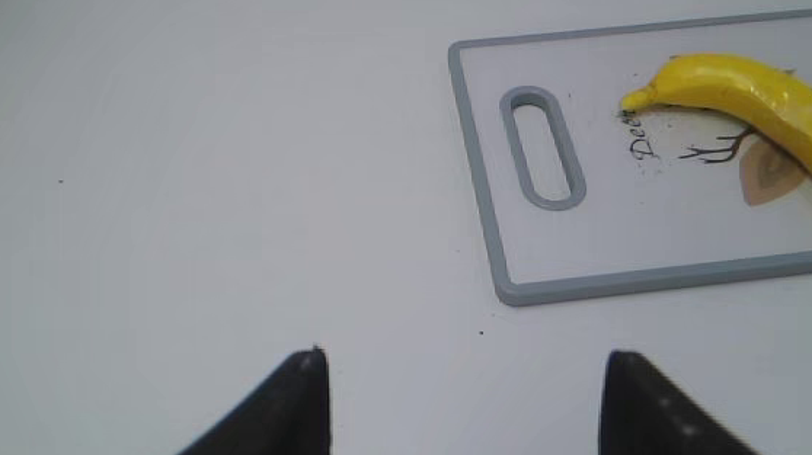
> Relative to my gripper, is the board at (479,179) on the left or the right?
Right.
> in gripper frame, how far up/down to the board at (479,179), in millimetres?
61 millimetres down.
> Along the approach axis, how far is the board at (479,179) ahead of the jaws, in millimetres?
321 millimetres.
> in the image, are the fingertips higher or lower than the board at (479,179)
Lower.
